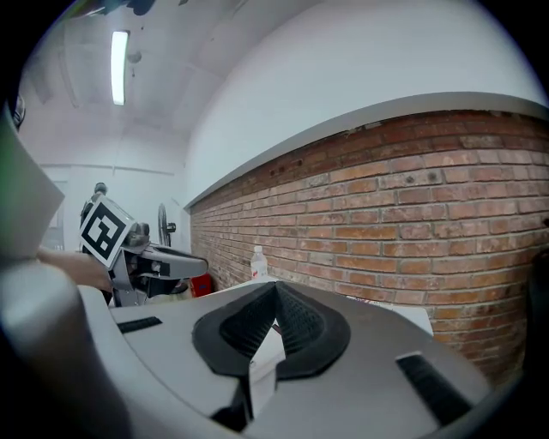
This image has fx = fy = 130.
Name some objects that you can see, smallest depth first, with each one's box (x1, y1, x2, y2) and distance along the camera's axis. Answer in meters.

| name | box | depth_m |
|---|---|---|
| clear plastic bottle | [250, 246, 268, 279] | 0.513 |
| red box | [190, 273, 212, 298] | 1.205 |
| black fan | [158, 204, 176, 247] | 1.691 |

